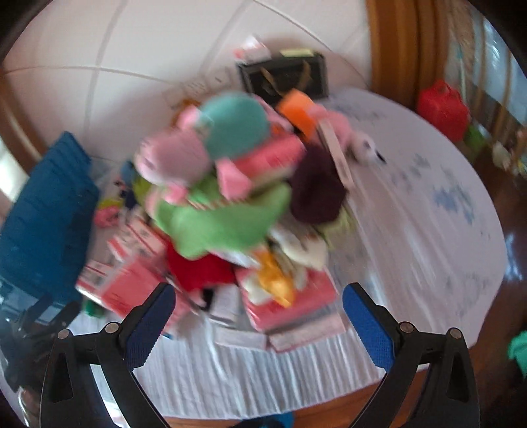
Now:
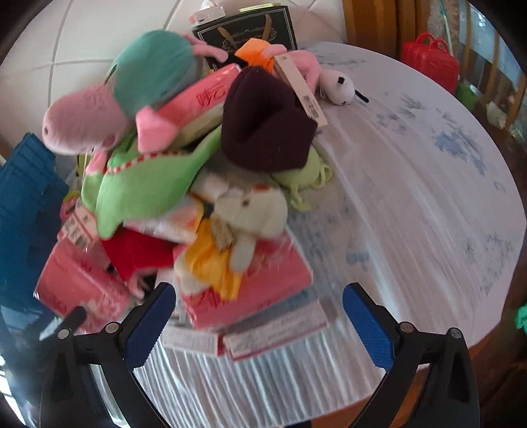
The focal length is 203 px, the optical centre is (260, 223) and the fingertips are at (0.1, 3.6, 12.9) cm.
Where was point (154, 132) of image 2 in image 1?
[236, 183]
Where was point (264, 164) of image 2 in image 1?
[314, 220]
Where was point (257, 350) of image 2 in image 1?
[294, 345]
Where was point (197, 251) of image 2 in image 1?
[266, 275]
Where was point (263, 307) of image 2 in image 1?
[303, 315]
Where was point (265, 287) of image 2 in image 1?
[308, 301]
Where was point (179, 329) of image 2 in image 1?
[232, 330]
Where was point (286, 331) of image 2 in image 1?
[315, 332]
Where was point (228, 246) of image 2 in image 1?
[291, 274]
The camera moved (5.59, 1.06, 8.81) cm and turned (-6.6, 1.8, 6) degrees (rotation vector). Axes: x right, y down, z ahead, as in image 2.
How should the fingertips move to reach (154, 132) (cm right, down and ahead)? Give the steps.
Same point in image 1: (236, 183)
Lens distortion: too large to triangulate
Estimated depth ≈ 16.5 cm
Right of the camera ≈ -10.3 cm
Down from the camera ≈ -8.9 cm
Offset = (right, down, depth) - fingertips = (-10.3, -8.9, 16.5) - (0.1, 3.6, 12.9) = (-10.4, -12.5, 3.6) cm
Between the fingers? no
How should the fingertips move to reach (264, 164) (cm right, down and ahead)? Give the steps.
Same point in image 1: (314, 220)
Lens distortion: small
With the camera's turn undone = (314, 220) rotated by (6.6, -1.8, -6) degrees = (306, 191)
Shift in x = 306 - 264 = 42 px
Pixels from centre = 306 - 260 = 46 px
Depth = (focal length * move right - pixels from centre * move ahead) / shift = (203 * 5.59 - 46 * 8.81) / 42 = (1134.77 - 405.26) / 42 = 729.51 / 42 = 17.4 cm
Right of the camera = (x - centre x) * depth / focal length = (264 - 260) * 17.4 / 203 = 0.3 cm
Down from the camera = (y - centre y) * depth / focal length = (164 - 223) * 17.4 / 203 = -5.1 cm
Offset = (right, down, depth) - fingertips = (0.3, -5.1, 17.4) - (0.1, 3.6, 12.9) = (0.2, -8.7, 4.5) cm
Between the fingers? no
